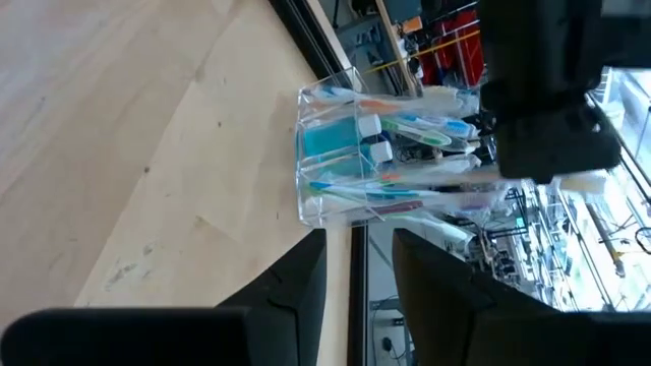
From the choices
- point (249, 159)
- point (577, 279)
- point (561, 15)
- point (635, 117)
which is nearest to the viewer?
point (561, 15)

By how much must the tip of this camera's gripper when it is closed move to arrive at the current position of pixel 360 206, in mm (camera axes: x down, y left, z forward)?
(5, -25, 244)

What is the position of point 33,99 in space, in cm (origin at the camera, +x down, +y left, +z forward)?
(-4.1, 14.2, 15.7)

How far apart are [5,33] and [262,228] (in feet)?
0.660

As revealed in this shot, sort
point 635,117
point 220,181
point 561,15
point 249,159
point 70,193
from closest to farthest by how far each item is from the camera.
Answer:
point 70,193
point 561,15
point 220,181
point 249,159
point 635,117

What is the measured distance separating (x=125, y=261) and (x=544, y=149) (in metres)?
0.235

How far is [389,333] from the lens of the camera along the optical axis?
284.6 cm

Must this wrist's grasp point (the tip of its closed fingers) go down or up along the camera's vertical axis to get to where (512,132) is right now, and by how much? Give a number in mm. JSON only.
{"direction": "up", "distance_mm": 49}

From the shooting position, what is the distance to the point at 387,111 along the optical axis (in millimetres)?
369

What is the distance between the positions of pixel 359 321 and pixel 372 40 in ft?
10.699

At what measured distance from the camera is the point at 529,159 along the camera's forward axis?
0.584 ft

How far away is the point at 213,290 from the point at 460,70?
17.195ft

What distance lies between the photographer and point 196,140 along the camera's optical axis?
0.247m

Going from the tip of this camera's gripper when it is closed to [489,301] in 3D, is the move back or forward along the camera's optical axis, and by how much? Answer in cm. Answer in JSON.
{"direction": "back", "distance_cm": 4.8}

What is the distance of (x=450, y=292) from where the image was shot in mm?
67

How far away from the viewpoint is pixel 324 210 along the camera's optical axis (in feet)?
1.195

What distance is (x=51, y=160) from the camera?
15.8 cm

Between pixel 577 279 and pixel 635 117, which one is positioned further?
pixel 577 279

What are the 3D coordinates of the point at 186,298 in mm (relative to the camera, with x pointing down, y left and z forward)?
(72, 90, 208)

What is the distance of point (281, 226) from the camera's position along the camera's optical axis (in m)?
0.322

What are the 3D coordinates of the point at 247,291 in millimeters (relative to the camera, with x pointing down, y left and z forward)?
(21, 16, 65)

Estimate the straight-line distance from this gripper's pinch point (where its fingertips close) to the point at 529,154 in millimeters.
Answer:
126

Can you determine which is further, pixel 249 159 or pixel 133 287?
pixel 249 159

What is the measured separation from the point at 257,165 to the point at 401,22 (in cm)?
213.6

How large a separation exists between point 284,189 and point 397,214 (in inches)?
4.85

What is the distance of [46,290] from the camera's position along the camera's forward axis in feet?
0.475

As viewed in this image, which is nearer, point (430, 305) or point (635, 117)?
point (430, 305)
